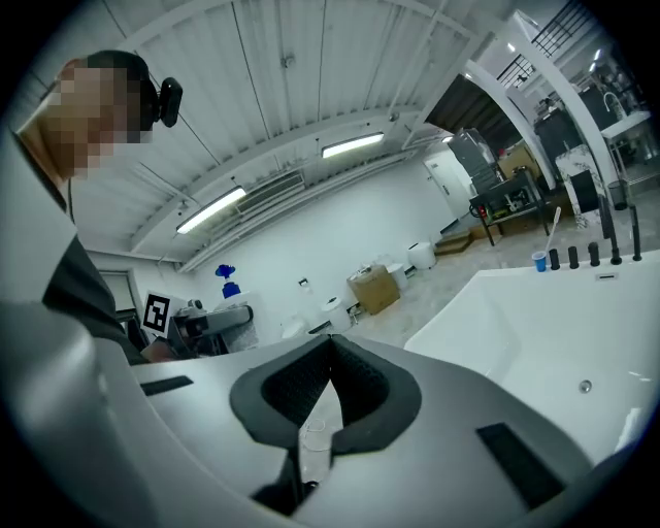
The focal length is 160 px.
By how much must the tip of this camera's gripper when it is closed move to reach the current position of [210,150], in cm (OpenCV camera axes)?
(-140.3, -131.8, 125.6)

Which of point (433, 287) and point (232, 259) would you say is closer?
point (433, 287)

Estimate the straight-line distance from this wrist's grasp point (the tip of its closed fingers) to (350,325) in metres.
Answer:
2.763

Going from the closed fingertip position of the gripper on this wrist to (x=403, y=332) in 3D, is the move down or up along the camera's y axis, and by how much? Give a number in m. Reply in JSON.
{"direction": "down", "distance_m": 0.850}

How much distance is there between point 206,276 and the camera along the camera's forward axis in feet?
10.161

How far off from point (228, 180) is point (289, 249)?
1.778 meters

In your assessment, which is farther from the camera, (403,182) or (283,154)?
(403,182)

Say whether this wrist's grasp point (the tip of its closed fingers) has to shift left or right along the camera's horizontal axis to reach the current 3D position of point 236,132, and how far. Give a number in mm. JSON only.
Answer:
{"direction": "left", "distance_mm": 1080}

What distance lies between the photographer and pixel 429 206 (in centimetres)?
364.4

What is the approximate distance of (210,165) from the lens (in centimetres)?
156.3

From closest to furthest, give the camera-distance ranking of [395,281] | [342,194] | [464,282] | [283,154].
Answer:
[464,282] < [283,154] < [395,281] < [342,194]

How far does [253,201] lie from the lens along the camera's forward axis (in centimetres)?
253.0

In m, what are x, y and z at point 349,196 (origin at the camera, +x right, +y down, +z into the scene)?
(0.459, -1.414, 3.516)

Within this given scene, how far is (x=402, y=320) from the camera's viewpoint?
6.202 feet

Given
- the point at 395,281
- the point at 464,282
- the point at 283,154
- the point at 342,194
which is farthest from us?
the point at 342,194

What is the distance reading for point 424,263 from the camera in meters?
2.949

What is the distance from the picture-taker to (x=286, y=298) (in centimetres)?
320.3

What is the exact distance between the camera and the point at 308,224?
11.135 feet

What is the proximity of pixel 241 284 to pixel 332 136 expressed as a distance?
135.53 inches

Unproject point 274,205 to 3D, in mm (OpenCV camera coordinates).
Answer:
(-1075, -995, 2883)

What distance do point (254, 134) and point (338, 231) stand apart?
94.68 inches

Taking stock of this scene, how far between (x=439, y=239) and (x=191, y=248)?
6.094 meters

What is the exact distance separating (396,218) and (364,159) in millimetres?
1638

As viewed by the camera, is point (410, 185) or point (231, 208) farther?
point (410, 185)

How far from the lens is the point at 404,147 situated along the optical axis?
3.057 m

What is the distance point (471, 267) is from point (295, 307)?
330.4 centimetres

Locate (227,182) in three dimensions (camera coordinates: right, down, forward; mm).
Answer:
(-1574, -1146, 2013)
